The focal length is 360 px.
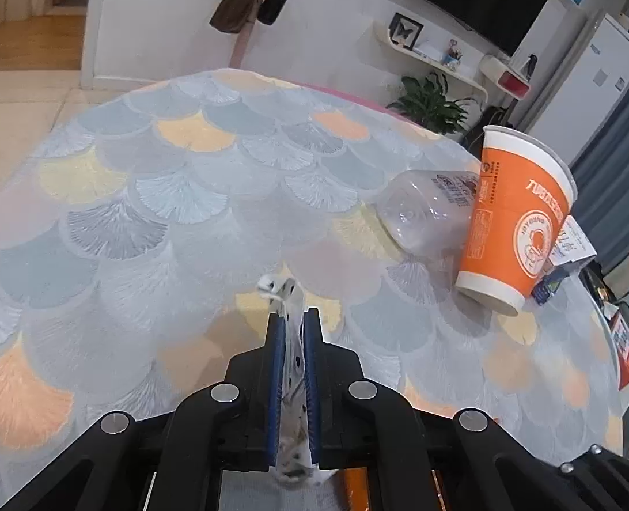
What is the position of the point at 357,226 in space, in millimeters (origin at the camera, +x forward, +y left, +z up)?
(247, -30, 20)

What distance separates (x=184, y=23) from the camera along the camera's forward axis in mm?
1270

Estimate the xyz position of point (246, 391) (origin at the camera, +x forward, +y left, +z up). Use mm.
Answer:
(80, 16, -33)

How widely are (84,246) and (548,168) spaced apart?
296 mm

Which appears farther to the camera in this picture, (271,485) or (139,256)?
(139,256)

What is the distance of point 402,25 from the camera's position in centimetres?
156.4

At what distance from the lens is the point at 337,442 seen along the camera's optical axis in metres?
0.067

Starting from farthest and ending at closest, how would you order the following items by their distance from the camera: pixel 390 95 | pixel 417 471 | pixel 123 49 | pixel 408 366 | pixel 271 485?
pixel 390 95, pixel 123 49, pixel 408 366, pixel 271 485, pixel 417 471

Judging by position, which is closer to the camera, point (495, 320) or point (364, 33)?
point (495, 320)

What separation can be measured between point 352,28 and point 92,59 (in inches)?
51.41

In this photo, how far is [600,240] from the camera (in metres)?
2.194

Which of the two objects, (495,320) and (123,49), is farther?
(123,49)

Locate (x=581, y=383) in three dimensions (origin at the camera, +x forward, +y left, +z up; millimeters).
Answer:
(248, -253, -124)

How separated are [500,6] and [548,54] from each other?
2.705 ft

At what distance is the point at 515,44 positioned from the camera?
174.9 centimetres

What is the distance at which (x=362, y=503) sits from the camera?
0.411 ft

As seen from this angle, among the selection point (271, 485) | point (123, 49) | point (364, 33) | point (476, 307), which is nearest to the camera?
point (271, 485)

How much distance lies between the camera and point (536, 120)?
7.019 ft

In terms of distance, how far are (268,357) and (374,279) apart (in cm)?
14.0

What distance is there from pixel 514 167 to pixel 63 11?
3.199 m

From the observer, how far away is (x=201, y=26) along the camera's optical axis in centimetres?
130.9

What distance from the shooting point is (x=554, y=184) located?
0.685 ft

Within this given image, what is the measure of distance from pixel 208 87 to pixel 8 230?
0.210 meters
